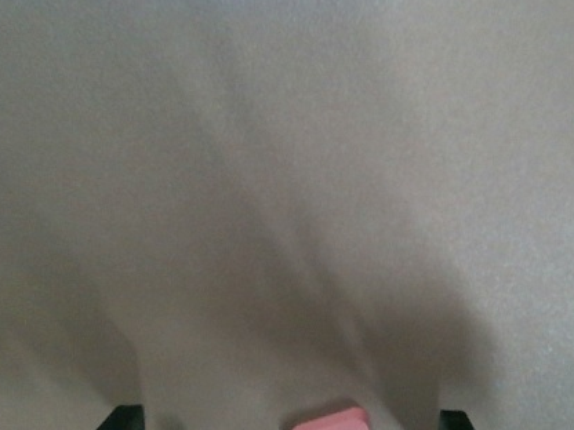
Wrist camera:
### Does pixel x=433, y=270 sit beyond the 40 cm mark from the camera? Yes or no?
No.

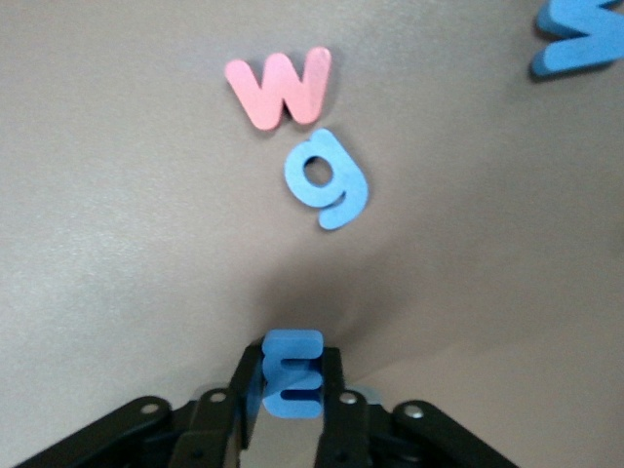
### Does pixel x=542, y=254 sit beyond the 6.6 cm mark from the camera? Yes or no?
Yes.

